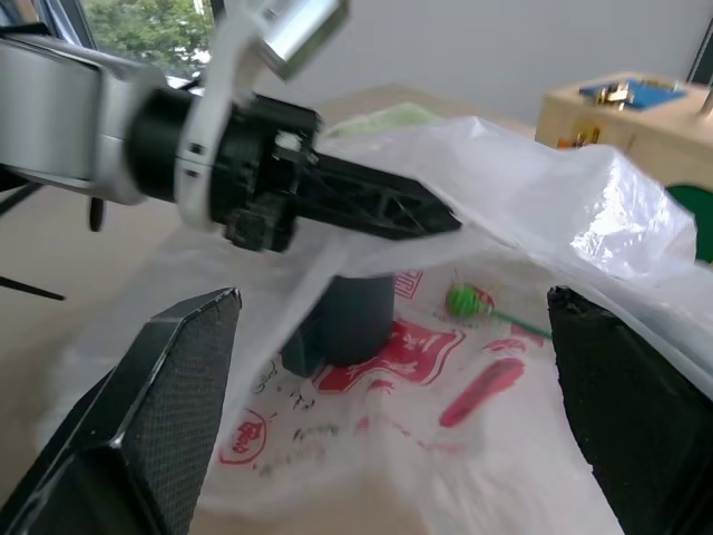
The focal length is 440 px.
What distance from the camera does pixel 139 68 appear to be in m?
0.17

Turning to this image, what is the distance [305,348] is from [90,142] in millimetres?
151

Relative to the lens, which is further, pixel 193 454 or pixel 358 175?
pixel 358 175

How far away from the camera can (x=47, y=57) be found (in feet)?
0.52

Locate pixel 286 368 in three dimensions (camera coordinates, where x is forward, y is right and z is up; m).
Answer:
(0.276, -0.039, -0.063)

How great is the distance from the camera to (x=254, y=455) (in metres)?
0.23

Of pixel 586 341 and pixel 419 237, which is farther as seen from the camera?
pixel 419 237

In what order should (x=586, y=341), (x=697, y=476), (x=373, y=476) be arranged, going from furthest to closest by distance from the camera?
1. (x=373, y=476)
2. (x=586, y=341)
3. (x=697, y=476)

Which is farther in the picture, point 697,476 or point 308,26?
point 308,26

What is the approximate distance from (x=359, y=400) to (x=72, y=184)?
181mm

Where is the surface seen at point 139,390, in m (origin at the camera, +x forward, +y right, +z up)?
(0.060, -0.029, -0.017)

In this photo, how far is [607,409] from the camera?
0.248ft

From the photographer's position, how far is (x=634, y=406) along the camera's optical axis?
2.71 inches

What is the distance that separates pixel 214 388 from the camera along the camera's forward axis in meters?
0.09

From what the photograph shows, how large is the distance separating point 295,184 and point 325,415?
0.457 feet

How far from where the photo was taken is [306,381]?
27.0cm

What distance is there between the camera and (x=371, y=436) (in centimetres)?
23.9

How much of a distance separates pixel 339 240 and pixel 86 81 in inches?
4.56

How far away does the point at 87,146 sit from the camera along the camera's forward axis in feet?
0.56

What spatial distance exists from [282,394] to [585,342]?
208 mm

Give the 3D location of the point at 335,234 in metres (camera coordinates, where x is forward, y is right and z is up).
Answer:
(0.202, -0.006, 0.015)

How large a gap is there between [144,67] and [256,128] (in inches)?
2.16

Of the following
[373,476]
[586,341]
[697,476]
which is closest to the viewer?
[697,476]
